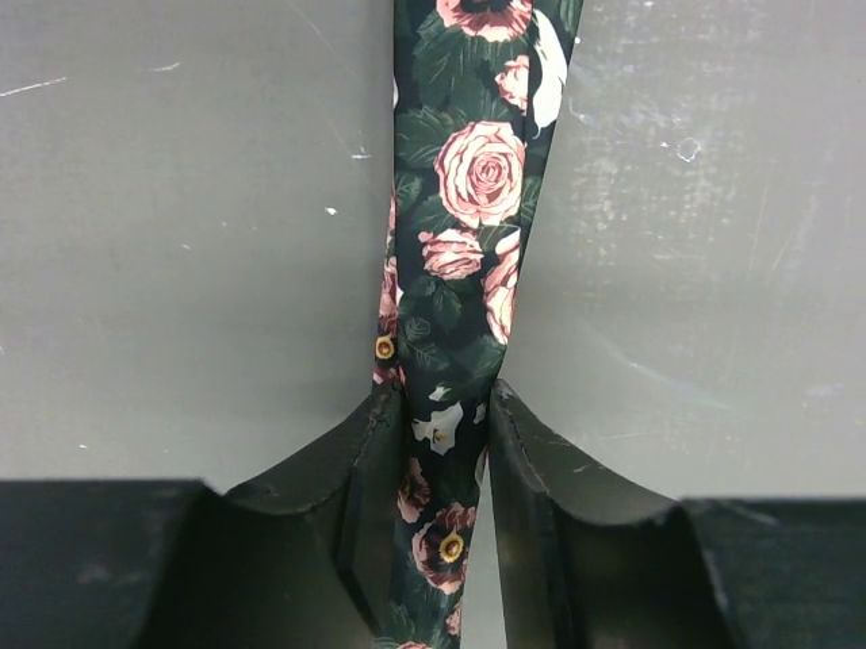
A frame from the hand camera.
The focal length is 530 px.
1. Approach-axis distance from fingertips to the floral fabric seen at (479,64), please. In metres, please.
0.03 m.
